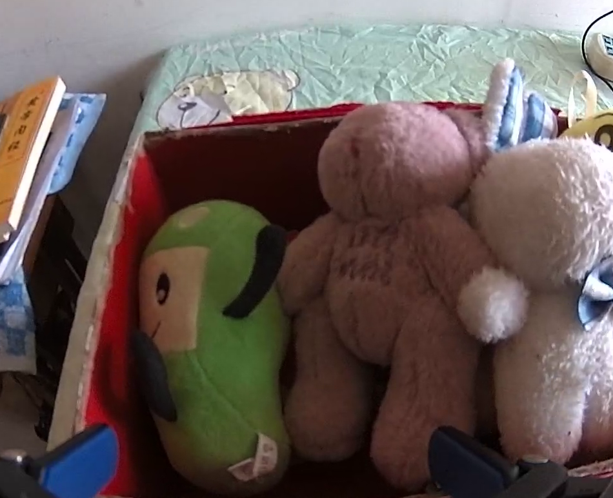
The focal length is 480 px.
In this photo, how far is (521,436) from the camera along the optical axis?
0.470 ft

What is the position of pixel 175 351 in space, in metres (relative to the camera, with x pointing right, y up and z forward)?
(-0.052, -0.040, 0.181)

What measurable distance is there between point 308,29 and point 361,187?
1.642 ft

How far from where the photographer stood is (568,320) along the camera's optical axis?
0.146 m

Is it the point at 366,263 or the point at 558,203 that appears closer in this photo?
the point at 558,203

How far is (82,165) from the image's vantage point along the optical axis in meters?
0.739

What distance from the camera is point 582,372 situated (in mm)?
144

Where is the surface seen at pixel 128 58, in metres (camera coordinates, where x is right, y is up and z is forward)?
(-0.243, 0.276, 0.609)

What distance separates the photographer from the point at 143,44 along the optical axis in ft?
1.964

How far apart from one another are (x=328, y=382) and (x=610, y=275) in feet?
0.396

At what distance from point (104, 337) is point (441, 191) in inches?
5.43

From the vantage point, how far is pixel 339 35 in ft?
1.914

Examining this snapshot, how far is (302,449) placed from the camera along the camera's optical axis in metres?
0.190

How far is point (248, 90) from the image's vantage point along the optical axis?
503mm

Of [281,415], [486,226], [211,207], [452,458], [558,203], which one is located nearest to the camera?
[452,458]

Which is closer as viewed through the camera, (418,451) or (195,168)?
(418,451)

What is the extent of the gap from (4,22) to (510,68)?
0.656m

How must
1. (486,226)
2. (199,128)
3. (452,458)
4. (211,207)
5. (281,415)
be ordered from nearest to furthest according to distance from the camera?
(452,458), (486,226), (281,415), (211,207), (199,128)

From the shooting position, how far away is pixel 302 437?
0.189 metres

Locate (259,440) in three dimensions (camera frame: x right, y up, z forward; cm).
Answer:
(-1.7, -7.2, 17.1)

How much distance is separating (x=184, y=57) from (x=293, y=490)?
21.35 inches

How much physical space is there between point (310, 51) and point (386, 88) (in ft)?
0.406

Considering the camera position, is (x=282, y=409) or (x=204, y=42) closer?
(x=282, y=409)
